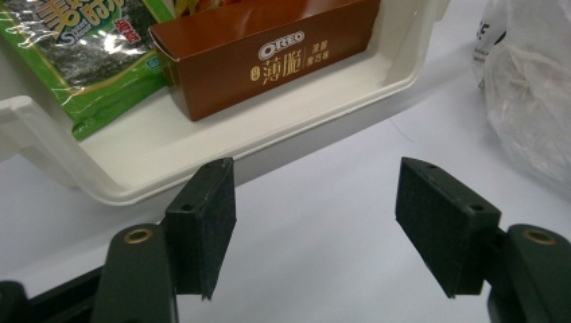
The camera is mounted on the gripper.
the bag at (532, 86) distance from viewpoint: 18.6cm.
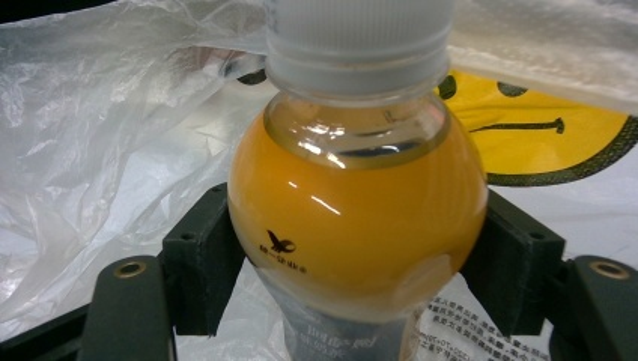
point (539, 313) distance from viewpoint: 7.3cm.
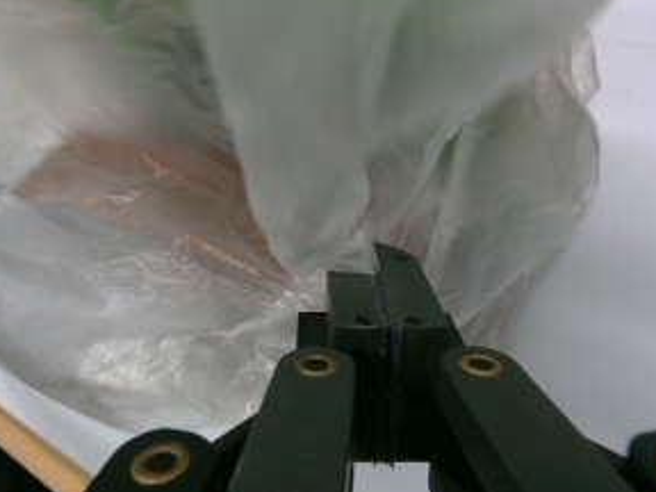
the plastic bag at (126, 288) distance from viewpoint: 20.4cm.
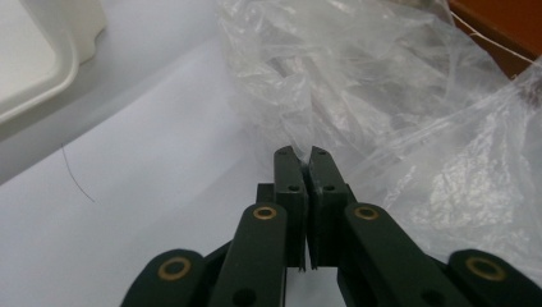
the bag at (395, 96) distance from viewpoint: 12.5cm.
